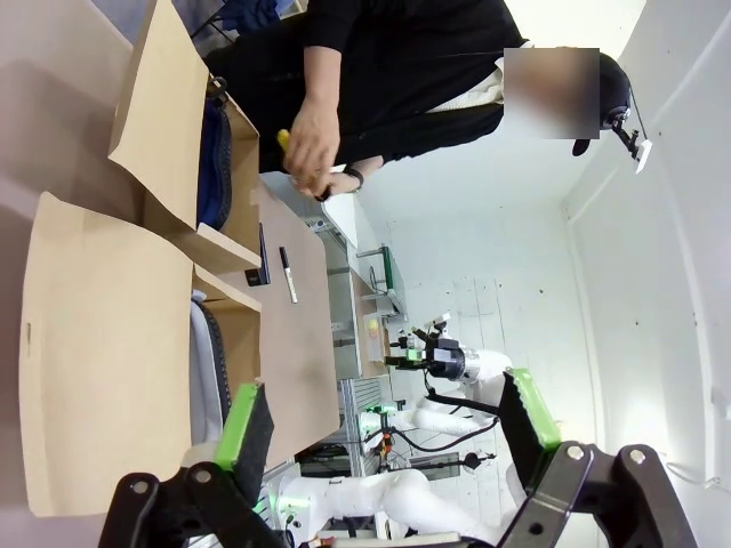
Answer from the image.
**Question:** Compute the depth difference, the point at x=355, y=296 minus the point at x=59, y=184.
**Answer:** 1.72 metres

**Question:** how far away is the point at x=645, y=494 from the camera in this shot
**Answer:** 0.07 metres

**Question:** Estimate how far from the lens the point at x=96, y=339 is.
**Answer:** 0.28 metres

**Question:** i need the depth for the point at x=720, y=349
**Answer:** 1.42 metres

**Question:** camera to the point at x=671, y=459 distance pls
**Answer:** 1.74 metres

